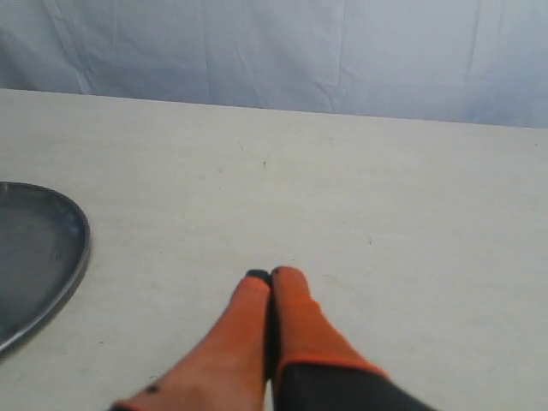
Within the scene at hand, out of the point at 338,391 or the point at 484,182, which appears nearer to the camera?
the point at 338,391

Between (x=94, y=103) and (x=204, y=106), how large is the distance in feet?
0.61

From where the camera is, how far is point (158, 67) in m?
0.84

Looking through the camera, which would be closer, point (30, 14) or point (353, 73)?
point (353, 73)

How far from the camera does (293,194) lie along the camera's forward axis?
0.48m

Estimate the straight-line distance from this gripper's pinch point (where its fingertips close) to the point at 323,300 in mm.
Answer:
245

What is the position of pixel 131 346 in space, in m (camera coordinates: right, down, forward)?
(-0.104, 0.117, 0.314)

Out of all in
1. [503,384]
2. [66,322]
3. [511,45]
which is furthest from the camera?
[511,45]

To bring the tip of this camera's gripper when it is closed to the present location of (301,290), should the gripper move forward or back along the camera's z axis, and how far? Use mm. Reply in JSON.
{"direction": "back", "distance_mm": 21}

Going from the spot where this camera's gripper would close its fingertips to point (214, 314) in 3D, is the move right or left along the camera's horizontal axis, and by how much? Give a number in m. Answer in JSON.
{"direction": "left", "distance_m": 0.046}

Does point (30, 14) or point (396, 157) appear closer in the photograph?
point (396, 157)

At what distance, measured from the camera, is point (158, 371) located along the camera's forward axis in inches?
11.72

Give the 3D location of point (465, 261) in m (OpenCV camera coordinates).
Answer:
(0.178, 0.069, 0.394)

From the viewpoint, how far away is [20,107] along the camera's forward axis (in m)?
0.69

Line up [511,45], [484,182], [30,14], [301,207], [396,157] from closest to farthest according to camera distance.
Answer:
[301,207], [484,182], [396,157], [511,45], [30,14]

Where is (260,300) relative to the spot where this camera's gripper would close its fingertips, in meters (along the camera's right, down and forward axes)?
(-0.002, -0.006, -0.025)

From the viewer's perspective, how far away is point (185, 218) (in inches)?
17.46

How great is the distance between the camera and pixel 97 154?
0.56 m

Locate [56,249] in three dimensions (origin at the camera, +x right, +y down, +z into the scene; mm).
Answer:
(-201, 58, 396)

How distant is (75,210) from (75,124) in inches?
10.12

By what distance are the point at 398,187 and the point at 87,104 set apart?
1.702 ft

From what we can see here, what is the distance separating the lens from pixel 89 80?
0.89 meters

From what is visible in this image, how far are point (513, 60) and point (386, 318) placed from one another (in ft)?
1.87

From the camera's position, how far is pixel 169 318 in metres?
0.34

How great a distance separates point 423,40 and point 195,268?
55.3 cm

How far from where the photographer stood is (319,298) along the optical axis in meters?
0.35

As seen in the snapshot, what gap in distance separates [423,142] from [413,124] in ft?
0.20
